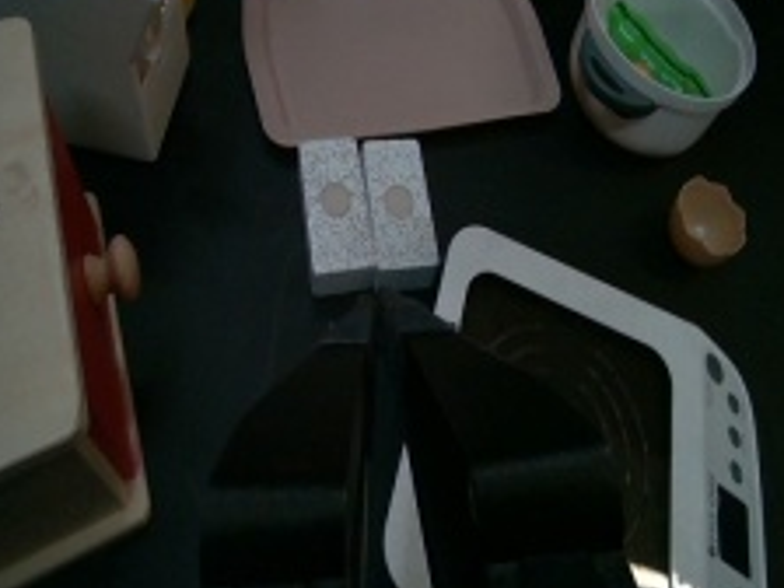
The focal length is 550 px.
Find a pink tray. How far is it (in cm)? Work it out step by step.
Position in the image: (365, 40)
Edge pixels: (246, 51), (538, 21)
Apparent size = √((538 − 246)² + (51 − 21)²) = 294 px
Real size ≈ 25.0 cm
Distance = focal length × real size / apparent size = 550 × 25.0 / 294 = 46.8 cm
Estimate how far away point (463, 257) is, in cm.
32.5
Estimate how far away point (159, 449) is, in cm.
29.8
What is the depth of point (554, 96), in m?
0.437
